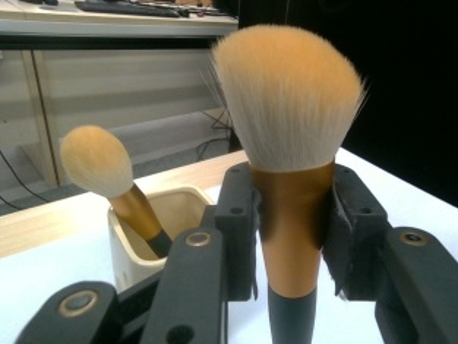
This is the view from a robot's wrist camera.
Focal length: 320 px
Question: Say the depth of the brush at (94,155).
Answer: Depth: 0.209 m.

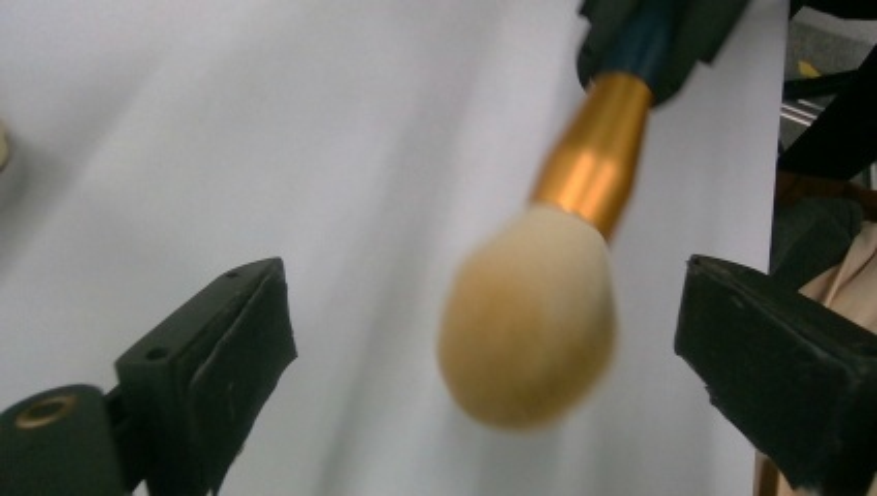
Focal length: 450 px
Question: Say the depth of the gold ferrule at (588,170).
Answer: Depth: 0.111 m.

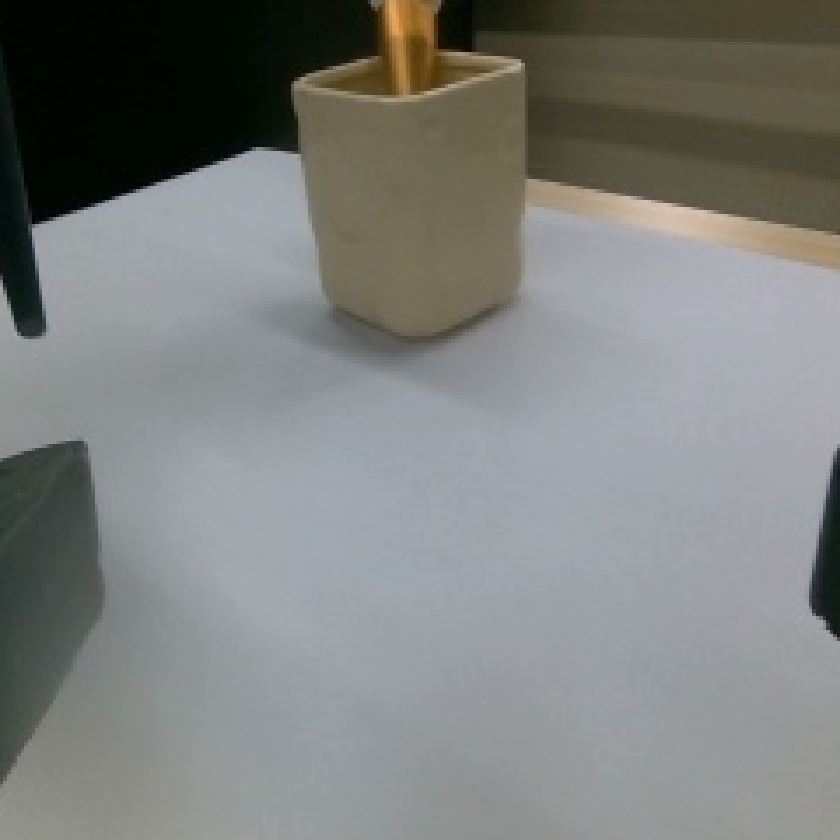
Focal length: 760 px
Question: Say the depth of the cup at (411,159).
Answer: Depth: 0.296 m.

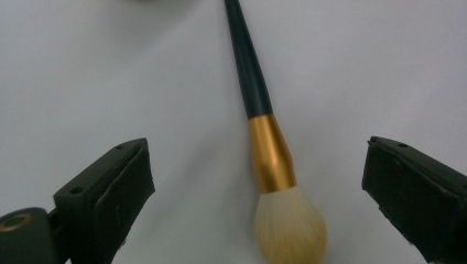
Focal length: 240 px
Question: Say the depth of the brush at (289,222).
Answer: Depth: 0.126 m.

